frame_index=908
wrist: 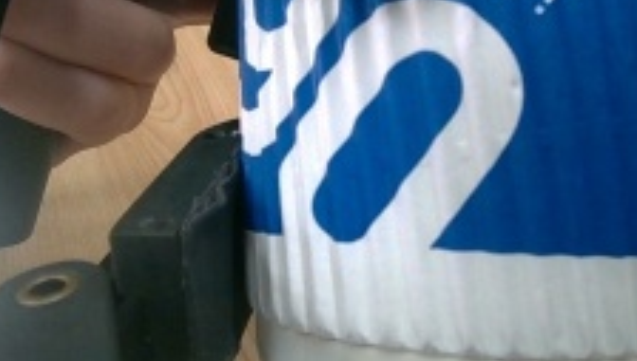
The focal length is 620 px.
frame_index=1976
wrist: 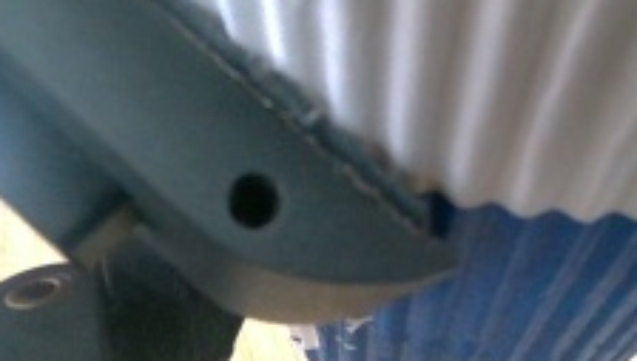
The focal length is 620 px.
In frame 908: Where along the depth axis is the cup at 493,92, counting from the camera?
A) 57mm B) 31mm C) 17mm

A) 57mm

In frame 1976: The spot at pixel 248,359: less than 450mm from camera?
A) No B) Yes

B) Yes

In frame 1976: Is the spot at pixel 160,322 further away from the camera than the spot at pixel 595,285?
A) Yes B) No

A) Yes

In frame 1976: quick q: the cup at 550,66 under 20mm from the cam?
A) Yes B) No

B) No

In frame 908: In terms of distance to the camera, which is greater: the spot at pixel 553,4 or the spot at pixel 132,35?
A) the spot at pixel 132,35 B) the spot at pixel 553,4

A) the spot at pixel 132,35

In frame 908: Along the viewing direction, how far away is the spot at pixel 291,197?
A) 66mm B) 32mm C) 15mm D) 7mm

A) 66mm

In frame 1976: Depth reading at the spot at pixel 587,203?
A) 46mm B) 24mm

A) 46mm

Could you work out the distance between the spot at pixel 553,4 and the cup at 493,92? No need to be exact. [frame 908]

12mm

